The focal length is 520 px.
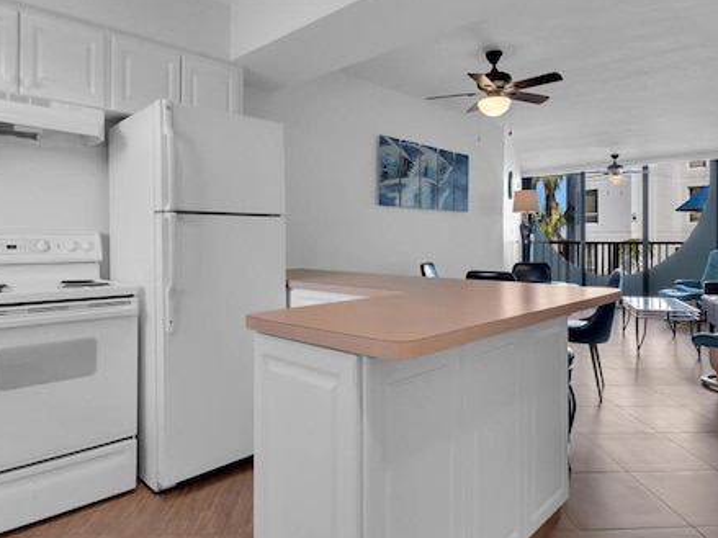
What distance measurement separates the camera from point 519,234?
9320 millimetres

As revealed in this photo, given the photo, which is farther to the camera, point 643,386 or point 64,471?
point 643,386

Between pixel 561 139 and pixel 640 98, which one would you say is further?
pixel 561 139

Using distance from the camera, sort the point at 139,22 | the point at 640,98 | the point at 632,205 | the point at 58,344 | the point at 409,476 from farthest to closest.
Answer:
the point at 632,205 > the point at 640,98 > the point at 139,22 > the point at 58,344 > the point at 409,476

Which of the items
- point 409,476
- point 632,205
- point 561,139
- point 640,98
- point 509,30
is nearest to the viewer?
point 409,476

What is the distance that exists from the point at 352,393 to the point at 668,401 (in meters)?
3.31

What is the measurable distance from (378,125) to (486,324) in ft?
11.5

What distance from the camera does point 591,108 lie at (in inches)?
221

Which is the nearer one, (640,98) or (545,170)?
(640,98)

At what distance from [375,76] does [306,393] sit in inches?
143

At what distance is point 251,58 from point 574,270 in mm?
8483

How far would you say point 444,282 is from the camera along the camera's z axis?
2806 mm

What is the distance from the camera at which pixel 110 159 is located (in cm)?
267

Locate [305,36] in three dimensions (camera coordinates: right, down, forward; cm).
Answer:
(-29, -124, 270)

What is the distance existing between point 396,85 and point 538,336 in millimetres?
3387

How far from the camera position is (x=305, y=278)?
2894 mm

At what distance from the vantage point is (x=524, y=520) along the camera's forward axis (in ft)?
6.11

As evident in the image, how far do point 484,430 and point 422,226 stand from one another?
3651 mm

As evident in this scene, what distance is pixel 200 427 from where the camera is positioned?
247 cm

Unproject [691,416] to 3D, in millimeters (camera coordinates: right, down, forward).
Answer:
(2121, 932, 3394)

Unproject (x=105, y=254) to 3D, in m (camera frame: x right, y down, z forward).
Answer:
(-1.34, -0.08, 2.75)

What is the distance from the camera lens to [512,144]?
7763 millimetres

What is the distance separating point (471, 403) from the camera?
157 cm
